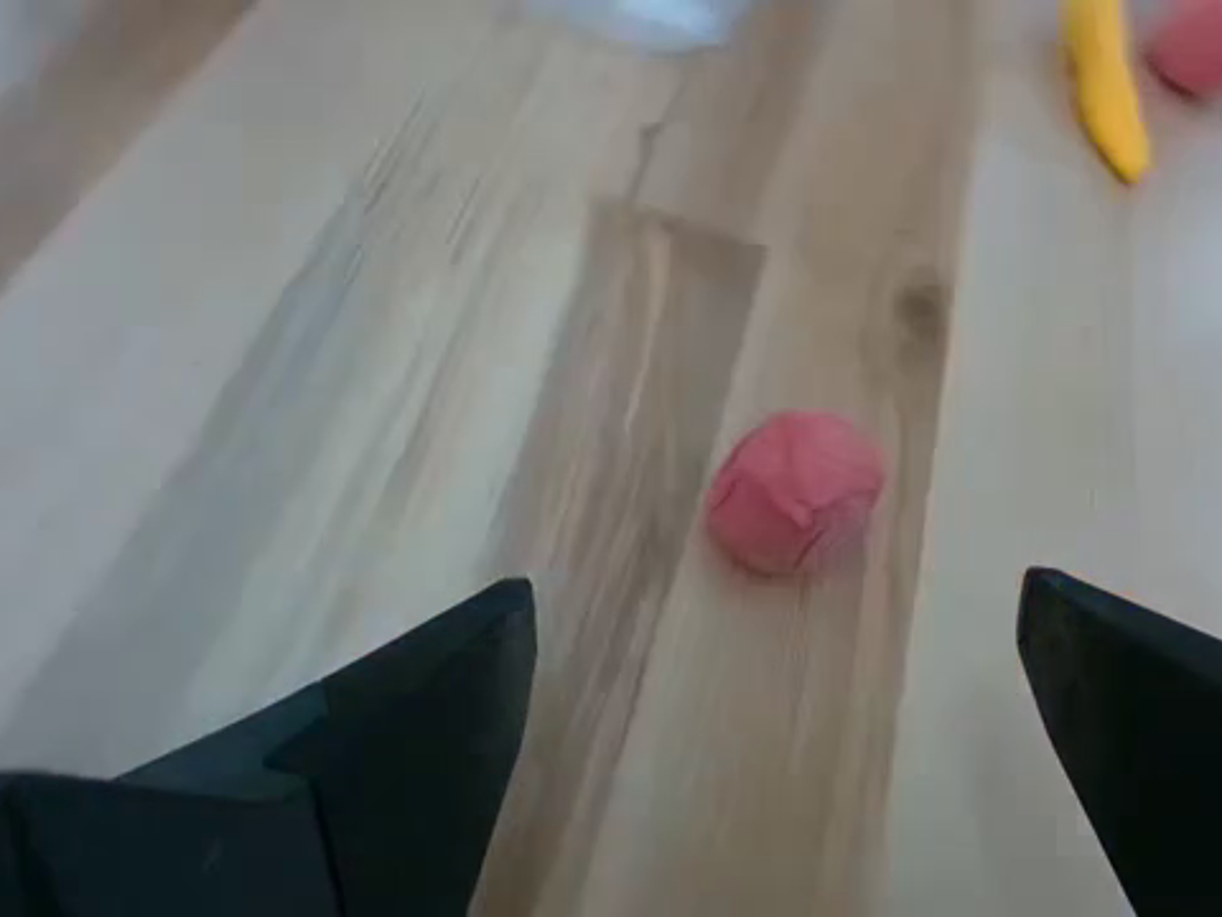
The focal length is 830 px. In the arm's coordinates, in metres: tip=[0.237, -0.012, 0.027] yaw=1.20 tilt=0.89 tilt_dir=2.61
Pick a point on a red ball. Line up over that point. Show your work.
Red ball: pixel (795, 492)
Going straight down, the gripper lands at: (719, 683)
Offset right in the image ≈ 0.008 m
Offset up in the image ≈ 0.026 m
Image right, in the arm's axes = (cos(yaw), sin(yaw)) = (cos(1.20), sin(1.20)) = (0.362, 0.932)
Image up, in the arm's axes = (-sin(yaw), cos(yaw)) = (-0.932, 0.362)
Move = offset right × image right + offset up × image up = 0.008 × (0.362, 0.932) + 0.026 × (-0.932, 0.362) = (-0.021, 0.017) m
Goal = tip + move = (0.237, -0.012) + (-0.021, 0.017) = (0.216, 0.005) m
Length of the move = √((-0.021)² + 0.017²) = 0.027 m
Lined up before moving (within 0.02 m)? 0.027 ≥ 0.02, so no
